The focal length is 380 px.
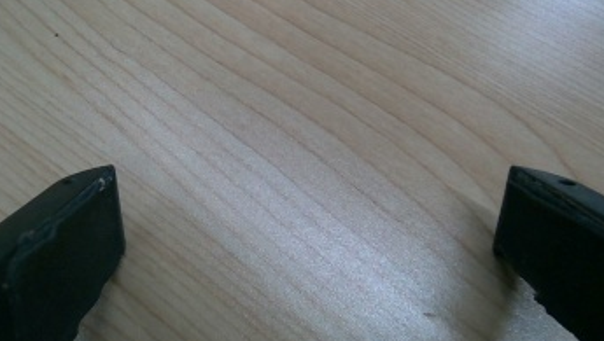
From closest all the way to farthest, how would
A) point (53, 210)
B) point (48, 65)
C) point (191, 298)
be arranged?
point (53, 210) < point (191, 298) < point (48, 65)

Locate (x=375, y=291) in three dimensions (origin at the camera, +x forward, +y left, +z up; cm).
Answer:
(9.5, -1.8, -2.9)

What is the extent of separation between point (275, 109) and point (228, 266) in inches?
1.90

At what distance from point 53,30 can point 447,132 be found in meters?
0.134

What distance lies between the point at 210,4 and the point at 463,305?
121mm

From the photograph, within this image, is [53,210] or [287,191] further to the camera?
[287,191]

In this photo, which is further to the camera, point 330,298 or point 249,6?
point 249,6

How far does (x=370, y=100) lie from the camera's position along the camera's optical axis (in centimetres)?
11.8

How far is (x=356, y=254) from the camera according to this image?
0.323ft

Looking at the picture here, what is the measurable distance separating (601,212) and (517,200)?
0.016m

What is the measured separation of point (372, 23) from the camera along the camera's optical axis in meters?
0.131

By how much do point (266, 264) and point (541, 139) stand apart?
0.088 metres

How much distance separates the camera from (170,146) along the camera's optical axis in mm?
107

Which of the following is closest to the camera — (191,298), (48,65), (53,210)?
(53,210)

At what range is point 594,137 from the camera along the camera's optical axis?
11.7cm

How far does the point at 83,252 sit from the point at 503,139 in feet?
0.369

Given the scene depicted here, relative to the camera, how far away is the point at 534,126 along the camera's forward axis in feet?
0.385

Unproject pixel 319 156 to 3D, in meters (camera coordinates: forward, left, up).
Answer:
(0.109, -0.005, 0.004)

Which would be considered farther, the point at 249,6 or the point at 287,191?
the point at 249,6

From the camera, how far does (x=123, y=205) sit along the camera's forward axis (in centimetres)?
9.9

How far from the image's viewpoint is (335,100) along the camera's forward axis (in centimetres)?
11.7

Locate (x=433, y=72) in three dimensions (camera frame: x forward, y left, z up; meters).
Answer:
(0.124, -0.042, 0.032)

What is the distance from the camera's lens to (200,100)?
0.114m
